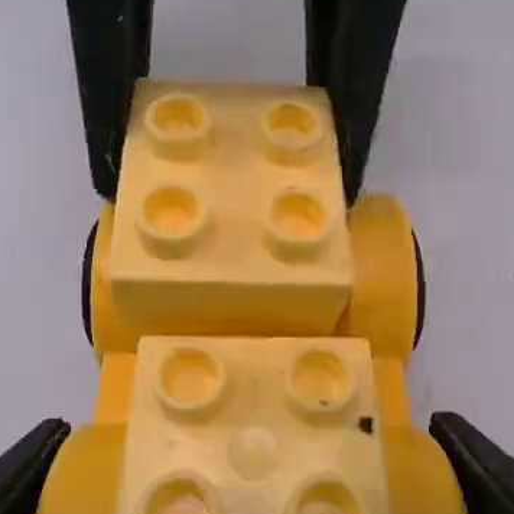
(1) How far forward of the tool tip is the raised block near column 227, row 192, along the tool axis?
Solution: 0.006 metres.
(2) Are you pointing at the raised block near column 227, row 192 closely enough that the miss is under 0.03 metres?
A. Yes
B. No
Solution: B
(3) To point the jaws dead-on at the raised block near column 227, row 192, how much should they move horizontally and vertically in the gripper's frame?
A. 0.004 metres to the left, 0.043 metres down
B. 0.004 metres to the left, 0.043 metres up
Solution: B
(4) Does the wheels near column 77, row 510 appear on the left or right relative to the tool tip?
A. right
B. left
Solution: B
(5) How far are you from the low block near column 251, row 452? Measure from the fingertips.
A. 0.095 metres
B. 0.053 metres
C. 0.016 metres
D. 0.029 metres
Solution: D
